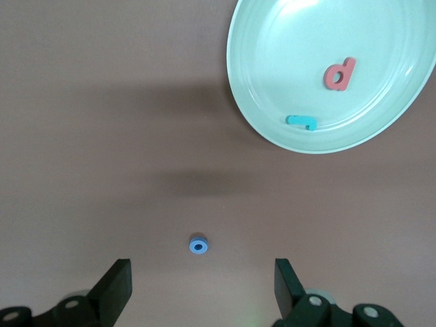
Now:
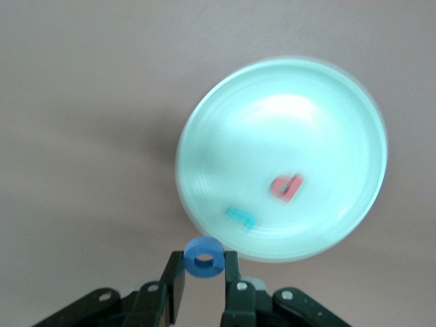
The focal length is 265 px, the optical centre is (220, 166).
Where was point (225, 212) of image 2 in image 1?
[285, 122]
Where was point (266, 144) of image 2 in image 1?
[307, 36]
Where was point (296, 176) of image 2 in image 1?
[347, 60]
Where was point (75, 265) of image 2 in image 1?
[162, 220]
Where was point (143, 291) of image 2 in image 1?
on the gripper
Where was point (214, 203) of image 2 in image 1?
[272, 117]
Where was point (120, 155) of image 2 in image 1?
[168, 102]
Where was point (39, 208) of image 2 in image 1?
[112, 180]
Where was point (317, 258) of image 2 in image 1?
[384, 139]
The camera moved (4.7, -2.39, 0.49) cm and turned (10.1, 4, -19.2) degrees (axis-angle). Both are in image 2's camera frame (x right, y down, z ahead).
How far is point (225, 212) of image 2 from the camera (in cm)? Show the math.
In image 1: (285, 122)
Lens distortion: small
With the camera's turn undone = (285, 122) rotated by (-10.1, -4, 19.2) degrees = (268, 189)
Parallax in x = 268 − 225 = 43 px
Pixels from centre = 268 − 220 = 48 px
Depth = (focal length × move right − pixels from centre × move ahead) ÷ parallax = (265 × 4.7 − 48 × 0.49) ÷ 43 = (1245.5 − 23.52) ÷ 43 = 1221.98 ÷ 43 = 28.4 cm
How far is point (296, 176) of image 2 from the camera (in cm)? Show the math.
In image 1: (347, 60)
Lens distortion: small
With the camera's turn undone = (347, 60) rotated by (-10.1, -4, 19.2) degrees = (339, 153)
Parallax in x = 339 − 296 = 43 px
Pixels from centre = 339 − 220 = 119 px
Depth = (focal length × move right − pixels from centre × move ahead) ÷ parallax = (265 × 4.7 − 119 × 0.49) ÷ 43 = (1245.5 − 58.31) ÷ 43 = 1187.19 ÷ 43 = 27.6 cm
